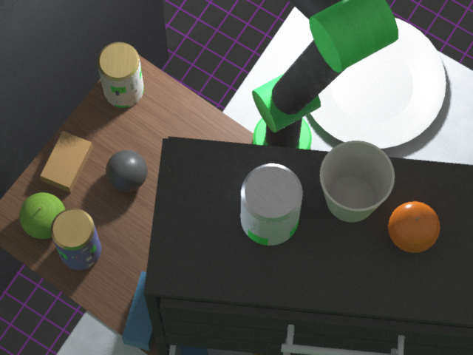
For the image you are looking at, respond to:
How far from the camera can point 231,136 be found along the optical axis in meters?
2.289

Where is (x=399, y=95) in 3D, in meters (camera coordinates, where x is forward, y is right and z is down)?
(2.311, 0.268, -0.134)

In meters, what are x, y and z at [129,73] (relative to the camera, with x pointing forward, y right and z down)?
(2.191, -0.166, -0.162)

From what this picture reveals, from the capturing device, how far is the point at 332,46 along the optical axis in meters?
1.591

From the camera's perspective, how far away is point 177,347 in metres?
2.057

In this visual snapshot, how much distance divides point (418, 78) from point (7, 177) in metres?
0.802

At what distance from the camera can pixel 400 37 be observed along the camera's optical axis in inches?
91.92

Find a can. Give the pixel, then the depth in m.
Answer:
(76, 239), 2.105 m

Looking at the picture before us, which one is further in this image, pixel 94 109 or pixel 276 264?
pixel 94 109

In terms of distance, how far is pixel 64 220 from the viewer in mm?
2115

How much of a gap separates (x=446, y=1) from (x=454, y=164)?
4.802 ft

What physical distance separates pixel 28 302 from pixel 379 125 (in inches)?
40.66

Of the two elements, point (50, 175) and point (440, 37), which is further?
point (440, 37)

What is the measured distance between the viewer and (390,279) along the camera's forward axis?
69.76 inches

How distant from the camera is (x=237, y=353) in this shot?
207.4 centimetres

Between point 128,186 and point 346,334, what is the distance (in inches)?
21.07

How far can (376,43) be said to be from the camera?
5.254ft

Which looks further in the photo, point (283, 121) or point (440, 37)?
point (440, 37)
